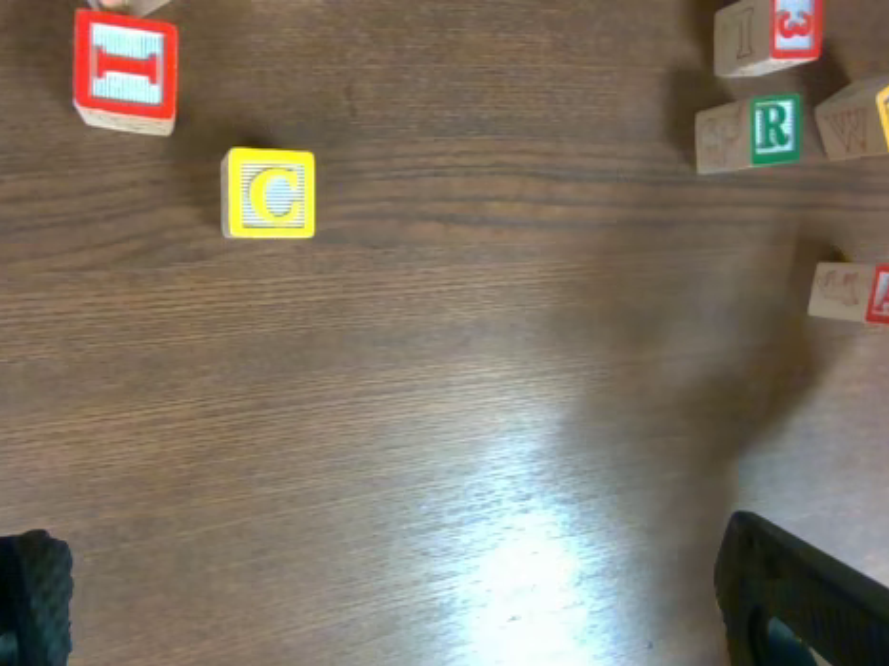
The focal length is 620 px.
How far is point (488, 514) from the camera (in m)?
0.299
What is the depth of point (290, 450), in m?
0.263
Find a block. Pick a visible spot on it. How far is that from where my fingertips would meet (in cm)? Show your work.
Where the fingertips would meet: pixel (368, 563), depth ≈ 9.5 cm
Block: pixel (265, 174), depth ≈ 21.4 cm
Forward = object depth - fingertip depth = 21.4 - 9.5 = 11.9 cm
Right of the fingertips ≈ -3.7 cm
Down from the fingertips ≈ -9.3 cm
Straight-line distance = sqrt(forward^2 + right^2 + down^2) = sqrt(11.9^2 + (-3.7)^2 + (-9.3)^2) = 15.5 cm
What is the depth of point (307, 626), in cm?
27.8
